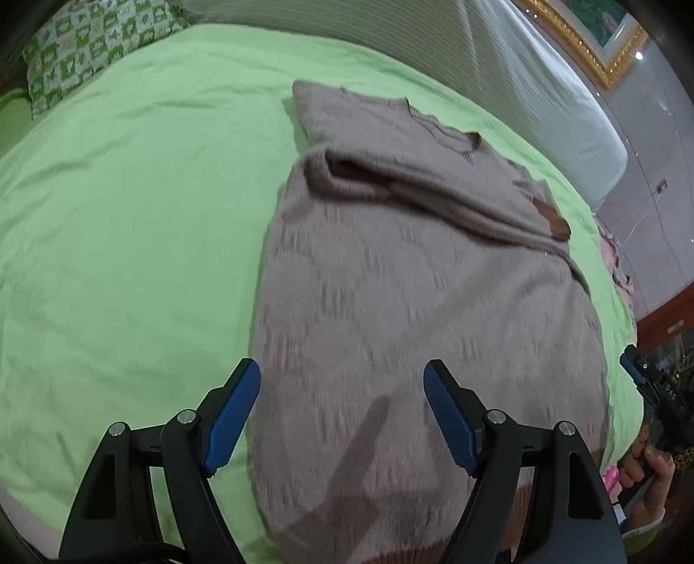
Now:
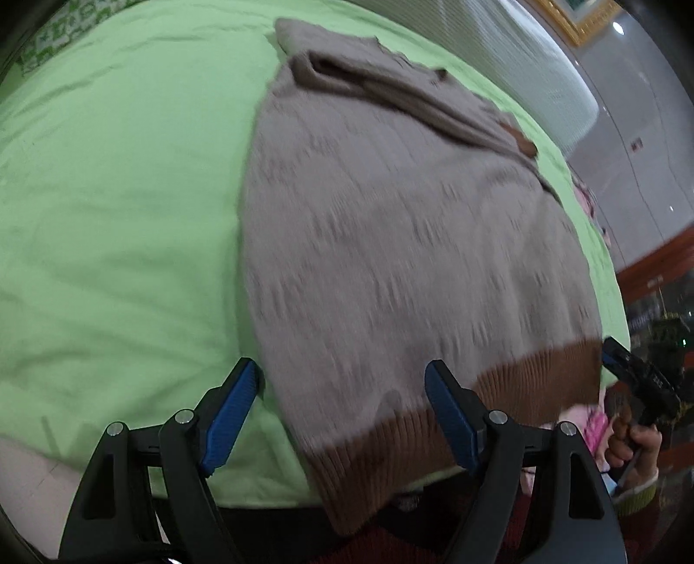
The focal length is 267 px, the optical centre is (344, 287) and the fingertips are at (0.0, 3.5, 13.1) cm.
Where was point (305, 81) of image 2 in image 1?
[321, 189]
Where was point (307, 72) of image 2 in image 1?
[323, 180]
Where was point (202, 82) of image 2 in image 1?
[206, 190]
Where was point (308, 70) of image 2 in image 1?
[324, 177]
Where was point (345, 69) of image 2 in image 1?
[368, 170]
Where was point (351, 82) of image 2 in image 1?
[376, 184]
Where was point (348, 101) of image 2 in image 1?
[371, 210]
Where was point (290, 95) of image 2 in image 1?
[303, 215]
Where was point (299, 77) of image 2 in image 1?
[314, 184]
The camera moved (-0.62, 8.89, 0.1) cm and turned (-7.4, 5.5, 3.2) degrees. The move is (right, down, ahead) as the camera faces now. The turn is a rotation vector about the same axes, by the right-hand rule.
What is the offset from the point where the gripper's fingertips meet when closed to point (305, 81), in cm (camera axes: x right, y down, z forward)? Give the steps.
Same point in image 1: (321, 189)
Lens distortion: too large to triangulate
Depth ≈ 19.3 cm
Right of the camera ≈ -3.6 cm
Down from the camera ≈ -19.4 cm
From the fingertips = (right, down, depth) - fingertips = (-3.6, -19.4, 19.3) - (0.0, 3.5, 13.1) = (-3.6, -22.9, 6.2) cm
Would the fingertips close on that exact spot? no
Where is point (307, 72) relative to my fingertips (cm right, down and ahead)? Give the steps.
Same point in image 1: (323, 180)
Lens distortion: too large to triangulate
Depth ≈ 18.5 cm
Right of the camera ≈ -3.4 cm
Down from the camera ≈ -19.9 cm
From the fingertips = (right, down, depth) - fingertips = (-3.4, -19.9, 18.5) - (0.0, 3.5, 13.1) = (-3.4, -23.4, 5.4) cm
Would the fingertips close on that exact spot? no
